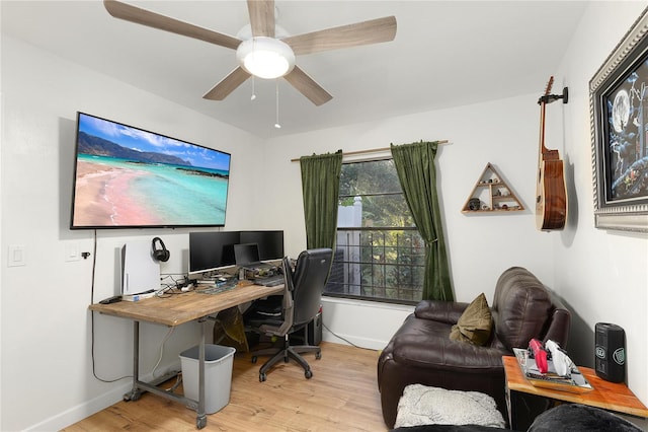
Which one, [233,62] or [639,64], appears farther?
[233,62]

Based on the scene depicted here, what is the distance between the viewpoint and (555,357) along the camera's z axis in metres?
1.39

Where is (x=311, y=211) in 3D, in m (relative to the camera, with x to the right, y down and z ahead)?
(-0.15, -0.06, 3.70)

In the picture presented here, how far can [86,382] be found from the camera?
2227mm

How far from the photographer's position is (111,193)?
2.36 metres

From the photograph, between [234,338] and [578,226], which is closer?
[578,226]

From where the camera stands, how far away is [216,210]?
3.31 metres

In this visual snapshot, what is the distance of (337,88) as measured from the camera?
2.67m

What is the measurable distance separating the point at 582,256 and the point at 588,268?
0.13 m

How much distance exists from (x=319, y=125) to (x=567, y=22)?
238cm

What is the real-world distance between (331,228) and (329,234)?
8cm

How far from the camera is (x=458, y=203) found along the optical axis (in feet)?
10.2

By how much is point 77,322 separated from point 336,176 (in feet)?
8.83

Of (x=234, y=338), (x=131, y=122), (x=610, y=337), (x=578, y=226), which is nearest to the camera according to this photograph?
(x=610, y=337)

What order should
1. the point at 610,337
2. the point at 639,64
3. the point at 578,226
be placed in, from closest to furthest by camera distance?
the point at 639,64 → the point at 610,337 → the point at 578,226

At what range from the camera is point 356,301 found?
3.55 metres

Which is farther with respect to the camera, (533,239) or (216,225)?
(216,225)

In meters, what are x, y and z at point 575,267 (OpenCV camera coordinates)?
(1.69, 0.34, 2.04)

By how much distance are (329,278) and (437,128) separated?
2.11 meters

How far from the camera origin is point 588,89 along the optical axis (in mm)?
1657

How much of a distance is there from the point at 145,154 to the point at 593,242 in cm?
321

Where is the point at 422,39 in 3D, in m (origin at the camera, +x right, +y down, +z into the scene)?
(0.64, -1.14, 1.96)

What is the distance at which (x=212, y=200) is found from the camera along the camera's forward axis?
326cm
